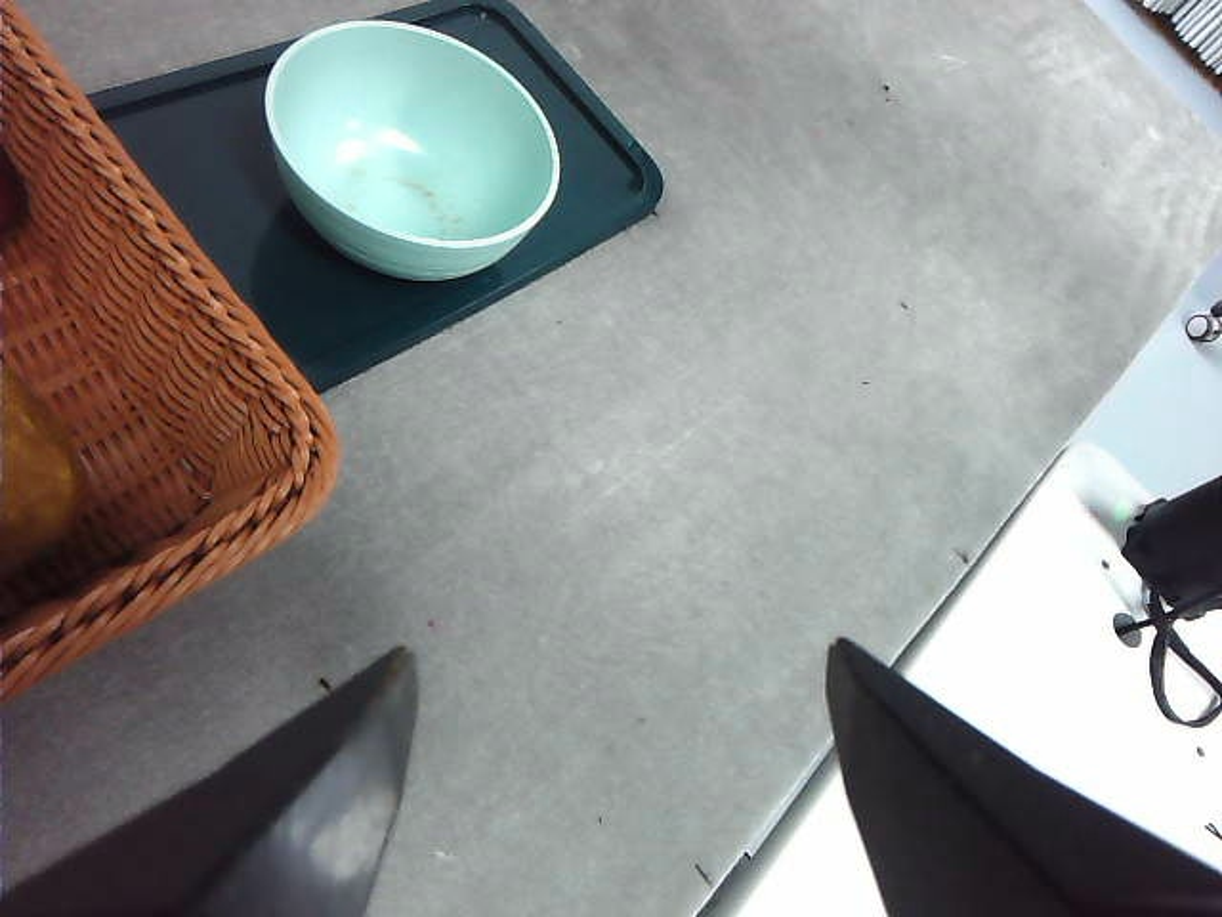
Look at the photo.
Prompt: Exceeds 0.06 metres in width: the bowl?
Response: yes

